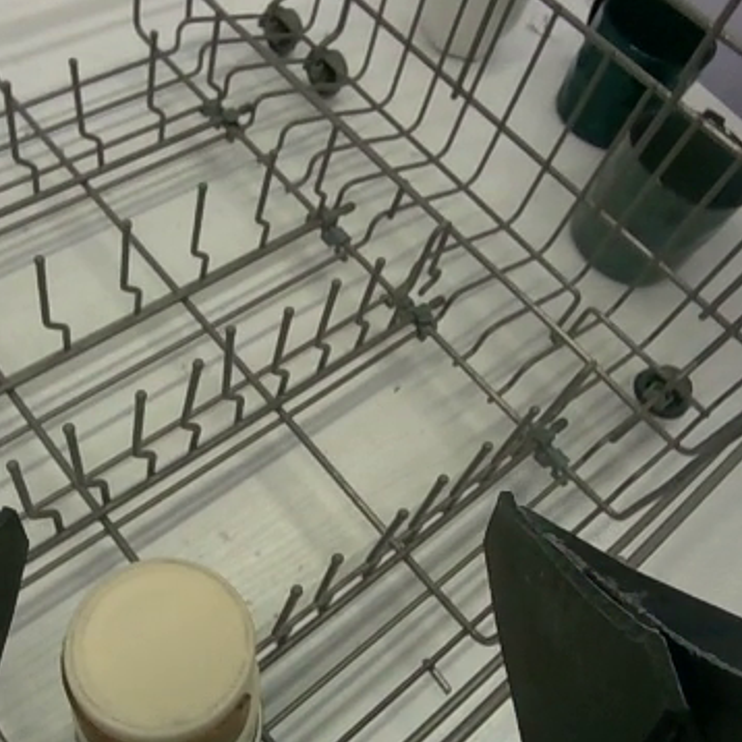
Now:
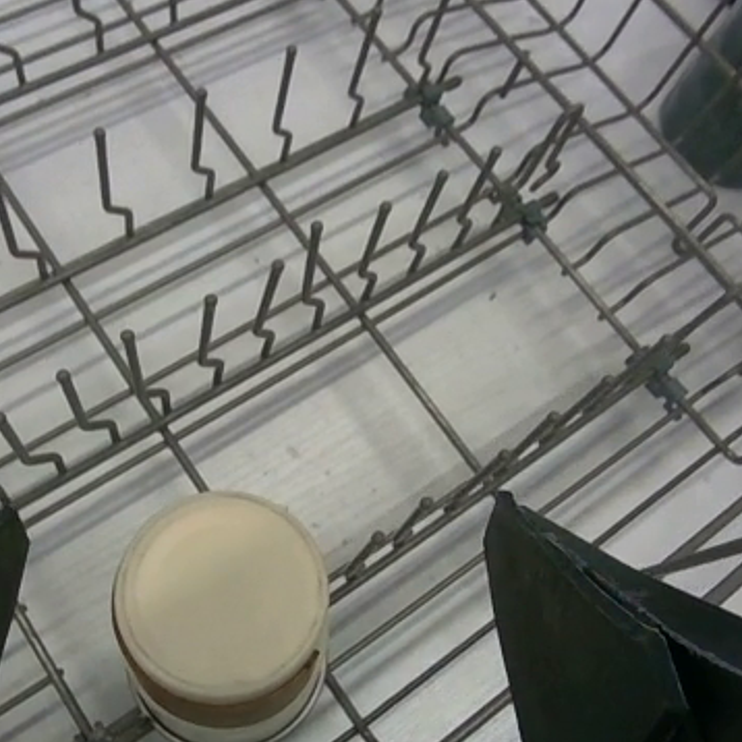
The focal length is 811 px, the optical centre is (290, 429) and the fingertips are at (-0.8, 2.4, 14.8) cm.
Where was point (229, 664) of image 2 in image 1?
[169, 706]
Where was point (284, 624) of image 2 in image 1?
[217, 666]
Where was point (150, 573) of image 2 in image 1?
[96, 631]
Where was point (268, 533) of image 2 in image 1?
[200, 589]
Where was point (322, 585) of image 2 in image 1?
[249, 634]
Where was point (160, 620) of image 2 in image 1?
[106, 674]
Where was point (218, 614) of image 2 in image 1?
[158, 664]
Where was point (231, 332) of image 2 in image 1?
[162, 429]
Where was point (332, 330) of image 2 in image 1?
[253, 423]
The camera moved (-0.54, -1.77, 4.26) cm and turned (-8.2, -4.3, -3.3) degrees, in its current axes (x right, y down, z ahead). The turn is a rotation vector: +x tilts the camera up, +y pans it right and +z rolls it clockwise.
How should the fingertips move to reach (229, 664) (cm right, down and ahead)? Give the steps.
In image 1: (169, 706)
Lens distortion: small
Corrected for the turn = (169, 706) rotated by (8.2, 4.3, 3.3) degrees = (222, 575)
Shift in y = 575 - 664 = -89 px
Pixels from centre = 575 - 429 = 146 px
Depth = (focal length * move down - pixels from centre * move ahead) / shift = (811 * (-1.77) - 146 * 4.26) / (-89) = (-1435.47 - 621.96) / (-89) = -2057.43 / (-89) = 23.1 cm
Right of the camera = (x - centre x) * depth / focal length = (229 - 290) * 23.1 / 811 = -1.7 cm
Down from the camera = (y - centre y) * depth / focal length = (664 - 429) * 23.1 / 811 = 6.7 cm
From the fingertips = (right, down, depth) - fingertips = (-1.7, 6.7, 23.1) - (-0.8, 2.4, 14.8) = (-0.9, 4.3, 8.3) cm
Would the fingertips close on that exact spot? no
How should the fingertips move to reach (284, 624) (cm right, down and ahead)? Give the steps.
In image 1: (217, 666)
Lens distortion: small
Corrected for the turn = (217, 666) rotated by (8.2, 4.3, 3.3) degrees = (270, 541)
Shift in y = 541 - 624 = -83 px
Pixels from centre = 541 - 429 = 112 px
Depth = (focal length * move down - pixels from centre * move ahead) / shift = (811 * (-1.77) - 112 * 4.26) / (-83) = (-1435.47 - 477.12) / (-83) = -1912.59 / (-83) = 23.0 cm
Right of the camera = (x - centre x) * depth / focal length = (284 - 290) * 23.0 / 811 = -0.2 cm
Down from the camera = (y - centre y) * depth / focal length = (624 - 429) * 23.0 / 811 = 5.5 cm
From the fingertips = (right, down, depth) - fingertips = (-0.2, 5.5, 23.0) - (-0.8, 2.4, 14.8) = (0.6, 3.1, 8.2) cm
Would the fingertips close on that exact spot? no
